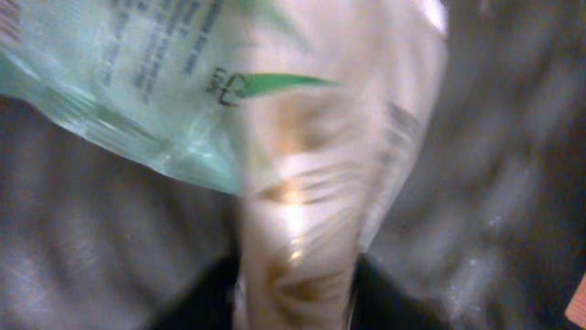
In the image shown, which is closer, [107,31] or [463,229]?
[107,31]

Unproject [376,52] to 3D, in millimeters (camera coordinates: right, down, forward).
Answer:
(25, -33, 88)

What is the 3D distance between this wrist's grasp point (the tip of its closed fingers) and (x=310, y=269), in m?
0.013

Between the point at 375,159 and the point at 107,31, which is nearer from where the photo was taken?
the point at 107,31

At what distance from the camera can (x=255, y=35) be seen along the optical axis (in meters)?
0.079

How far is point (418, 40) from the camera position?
0.298 feet

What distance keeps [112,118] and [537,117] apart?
0.138 m

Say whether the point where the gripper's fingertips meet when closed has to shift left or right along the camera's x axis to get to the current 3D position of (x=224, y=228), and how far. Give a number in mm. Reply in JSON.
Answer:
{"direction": "left", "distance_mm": 20}

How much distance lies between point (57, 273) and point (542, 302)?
0.555 ft

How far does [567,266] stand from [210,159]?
5.38 inches

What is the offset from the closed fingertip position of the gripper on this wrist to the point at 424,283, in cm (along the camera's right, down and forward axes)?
(5.0, 1.1, 1.6)

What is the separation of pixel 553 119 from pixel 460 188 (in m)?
0.042

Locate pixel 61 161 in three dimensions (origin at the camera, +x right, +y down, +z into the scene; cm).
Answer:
(-6.4, -0.1, 8.2)

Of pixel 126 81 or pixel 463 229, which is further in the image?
pixel 463 229

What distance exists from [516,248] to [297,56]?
4.29 inches

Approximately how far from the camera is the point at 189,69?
7.8cm

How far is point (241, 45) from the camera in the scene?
0.258 feet

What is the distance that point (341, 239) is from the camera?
0.089 metres

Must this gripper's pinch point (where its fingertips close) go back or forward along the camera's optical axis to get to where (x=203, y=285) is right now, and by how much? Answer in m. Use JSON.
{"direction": "back", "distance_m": 0.022}

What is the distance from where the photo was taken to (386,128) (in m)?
0.094

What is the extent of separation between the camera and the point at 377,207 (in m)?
0.100

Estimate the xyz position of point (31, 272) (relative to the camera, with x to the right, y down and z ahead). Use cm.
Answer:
(-7.8, 3.2, 8.7)

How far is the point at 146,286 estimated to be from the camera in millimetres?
94

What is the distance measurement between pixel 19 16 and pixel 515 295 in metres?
0.179

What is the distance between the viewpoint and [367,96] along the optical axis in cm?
9.0
